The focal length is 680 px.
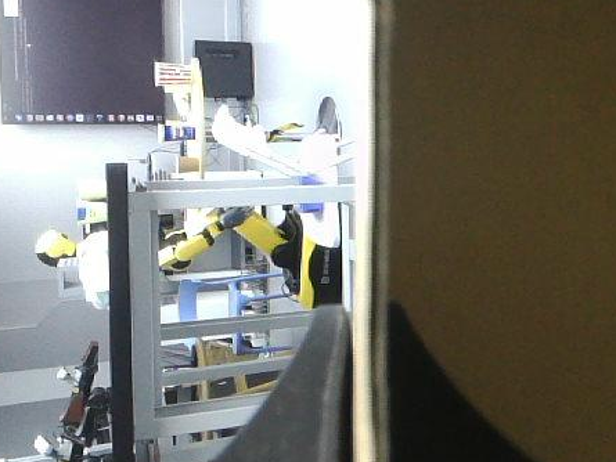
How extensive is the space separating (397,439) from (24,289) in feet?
18.339

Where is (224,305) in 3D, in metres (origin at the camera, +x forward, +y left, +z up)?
(4.358, 0.513, -0.457)

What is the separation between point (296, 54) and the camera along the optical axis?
14.789ft

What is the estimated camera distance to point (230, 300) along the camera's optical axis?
4.235m

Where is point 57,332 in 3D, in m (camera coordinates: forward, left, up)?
(5.382, 1.868, -0.752)

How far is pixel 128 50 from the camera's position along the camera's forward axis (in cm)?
516.9

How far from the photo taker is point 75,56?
5086mm

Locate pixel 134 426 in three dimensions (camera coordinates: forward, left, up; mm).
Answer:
(1761, 419, -475)

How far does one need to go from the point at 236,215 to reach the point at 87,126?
7.704 feet

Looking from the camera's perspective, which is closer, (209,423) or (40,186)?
(209,423)

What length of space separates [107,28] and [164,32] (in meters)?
0.404

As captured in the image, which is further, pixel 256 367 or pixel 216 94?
pixel 216 94

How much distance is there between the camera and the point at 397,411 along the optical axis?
0.276 ft

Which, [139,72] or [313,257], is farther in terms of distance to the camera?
[139,72]

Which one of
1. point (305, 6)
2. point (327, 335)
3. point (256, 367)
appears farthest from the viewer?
point (305, 6)

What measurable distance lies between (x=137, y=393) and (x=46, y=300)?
3864 millimetres

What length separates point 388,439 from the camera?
8.0cm

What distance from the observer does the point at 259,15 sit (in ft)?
16.939

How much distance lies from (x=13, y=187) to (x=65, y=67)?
953mm

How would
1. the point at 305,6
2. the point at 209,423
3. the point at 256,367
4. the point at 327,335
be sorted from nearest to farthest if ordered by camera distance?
1. the point at 327,335
2. the point at 209,423
3. the point at 256,367
4. the point at 305,6

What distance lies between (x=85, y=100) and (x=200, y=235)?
2327mm

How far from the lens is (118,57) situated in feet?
16.926

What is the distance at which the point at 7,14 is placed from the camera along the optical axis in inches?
194.92
